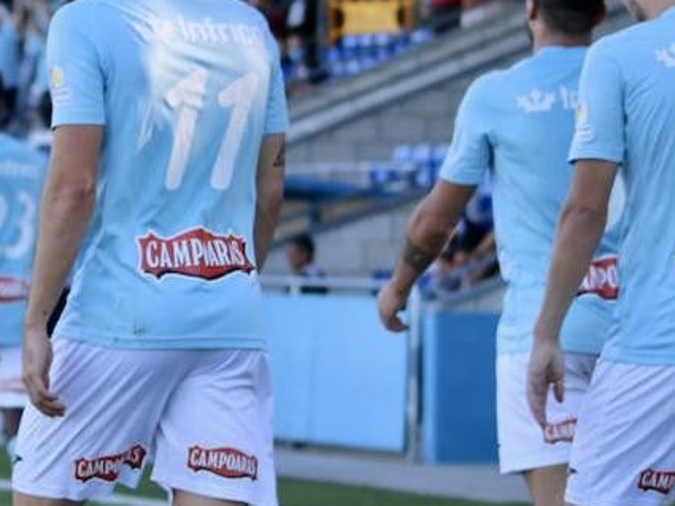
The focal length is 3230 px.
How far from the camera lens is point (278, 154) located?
7.32 meters

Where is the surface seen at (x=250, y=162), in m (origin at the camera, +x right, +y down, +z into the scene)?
(-0.19, -0.20, 7.08)

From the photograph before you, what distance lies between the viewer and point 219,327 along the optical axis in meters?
6.95

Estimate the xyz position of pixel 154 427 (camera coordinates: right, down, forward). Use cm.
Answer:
(-40, 38, 702)

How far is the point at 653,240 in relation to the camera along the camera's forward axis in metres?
7.36

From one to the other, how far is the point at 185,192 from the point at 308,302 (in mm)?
15456

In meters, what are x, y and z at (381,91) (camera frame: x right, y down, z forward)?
(0.41, -1.52, 30.44)

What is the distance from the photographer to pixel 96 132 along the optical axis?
6804mm

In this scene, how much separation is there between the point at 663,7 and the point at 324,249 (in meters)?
18.9

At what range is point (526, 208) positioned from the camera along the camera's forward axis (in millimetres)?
8553

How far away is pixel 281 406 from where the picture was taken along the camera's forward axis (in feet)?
74.0

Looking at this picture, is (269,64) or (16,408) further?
(16,408)

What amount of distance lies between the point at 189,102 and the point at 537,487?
86.7 inches

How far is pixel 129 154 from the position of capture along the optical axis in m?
6.91

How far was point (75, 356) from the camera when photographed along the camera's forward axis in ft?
22.6

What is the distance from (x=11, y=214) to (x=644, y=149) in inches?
272

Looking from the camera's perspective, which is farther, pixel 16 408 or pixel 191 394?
pixel 16 408

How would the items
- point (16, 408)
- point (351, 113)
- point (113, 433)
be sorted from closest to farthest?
point (113, 433) < point (16, 408) < point (351, 113)

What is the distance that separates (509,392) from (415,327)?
1214 cm

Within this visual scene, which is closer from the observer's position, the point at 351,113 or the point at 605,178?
the point at 605,178

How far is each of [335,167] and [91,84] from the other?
790 inches

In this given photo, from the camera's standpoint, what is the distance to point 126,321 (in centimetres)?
687

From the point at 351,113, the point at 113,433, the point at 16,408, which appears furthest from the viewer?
the point at 351,113
